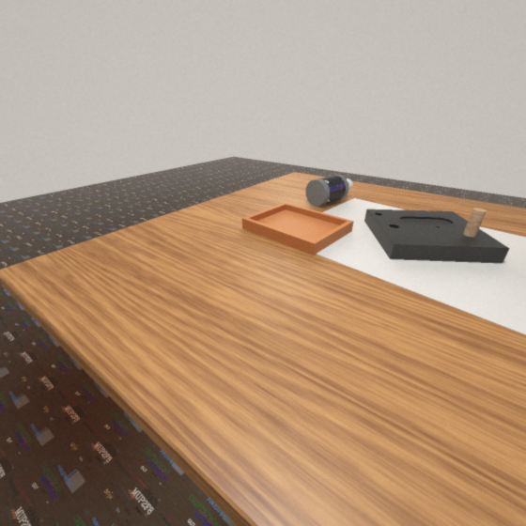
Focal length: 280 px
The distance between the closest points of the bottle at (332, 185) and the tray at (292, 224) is 75 millimeters.
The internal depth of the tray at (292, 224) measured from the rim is 13 millimeters.
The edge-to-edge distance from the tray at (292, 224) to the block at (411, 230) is 37 millimeters.
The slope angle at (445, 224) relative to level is 5 degrees.
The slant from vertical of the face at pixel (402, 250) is 0 degrees.
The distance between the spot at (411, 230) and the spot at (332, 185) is 230 millimeters.
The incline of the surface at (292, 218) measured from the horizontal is 0 degrees.
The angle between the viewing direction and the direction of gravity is 60 degrees.
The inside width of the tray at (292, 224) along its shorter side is 118 millimeters.
